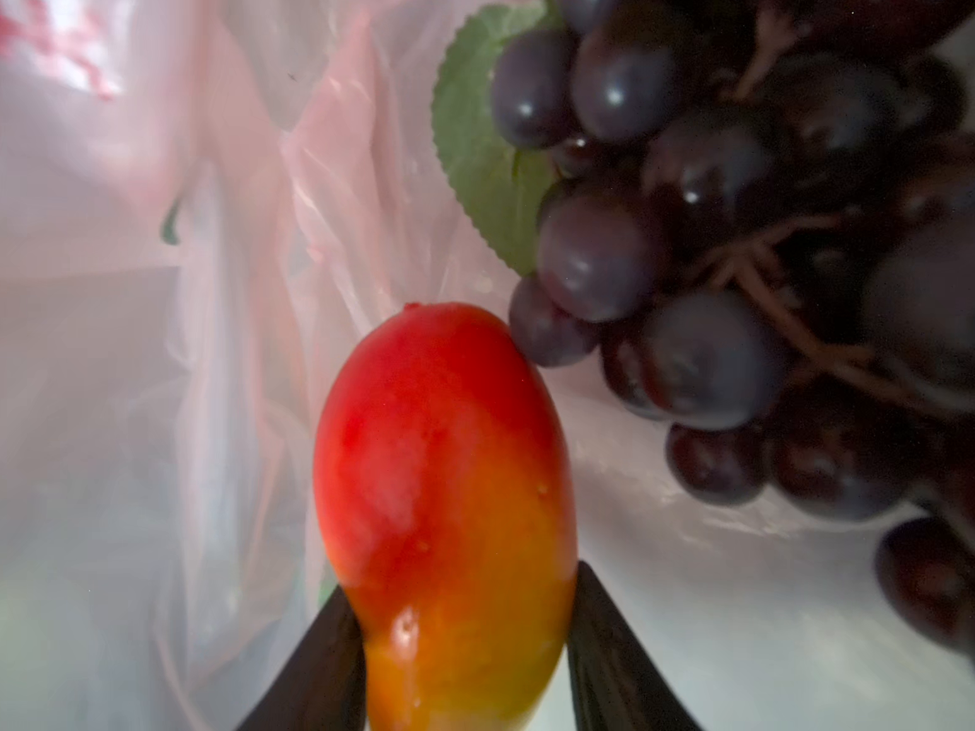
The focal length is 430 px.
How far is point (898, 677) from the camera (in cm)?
9.2
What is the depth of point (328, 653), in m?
0.067
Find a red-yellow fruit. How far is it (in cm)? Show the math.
Position in the image: (443, 473)
Edges: (322, 536), (573, 501)
Apparent span = sqrt((573 - 322)^2 + (536 - 501)^2) = 253 px
Physical span ≈ 4.7 cm
Distance from the camera = focal length * physical span / apparent span = 430 * 4.7 / 253 = 8.0 cm
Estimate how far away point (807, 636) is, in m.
0.103
